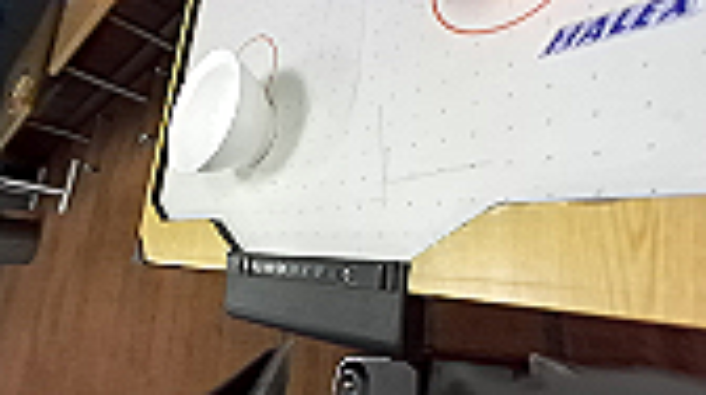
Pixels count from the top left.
What's the depth of the white bowl at pixel (220, 115) in this frame? I need it in inches. Answer in JSON.

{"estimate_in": 19.4}

Roughly how far is the point at (598, 300) from the white bowl at pixel (220, 115) in the actual scene? I need it in inches. Answer in JSON.

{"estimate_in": 17.7}

Along the viewing direction, how far away is the point at (531, 296)? I need it in inches. Answer in JSON.

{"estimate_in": 8.5}

